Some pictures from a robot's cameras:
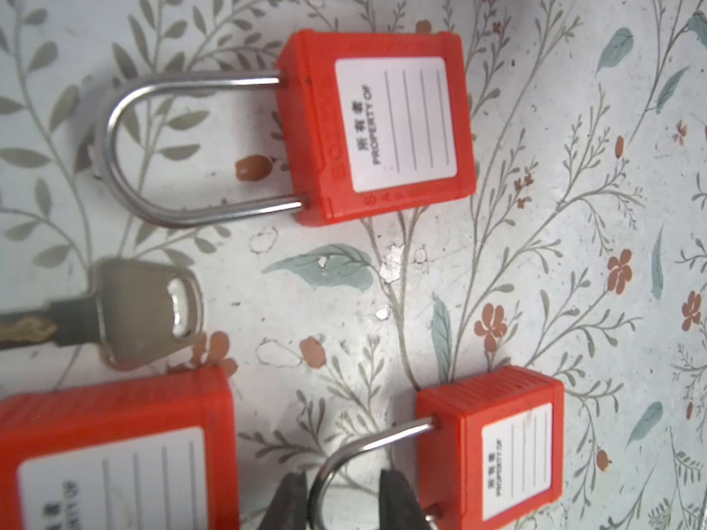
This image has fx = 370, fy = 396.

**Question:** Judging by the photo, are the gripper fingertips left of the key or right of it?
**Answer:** right

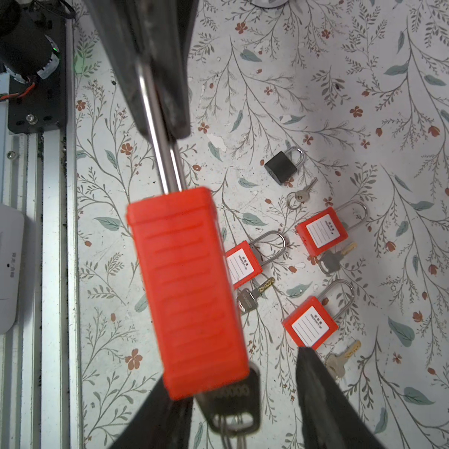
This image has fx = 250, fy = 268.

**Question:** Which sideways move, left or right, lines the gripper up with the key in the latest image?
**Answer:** right

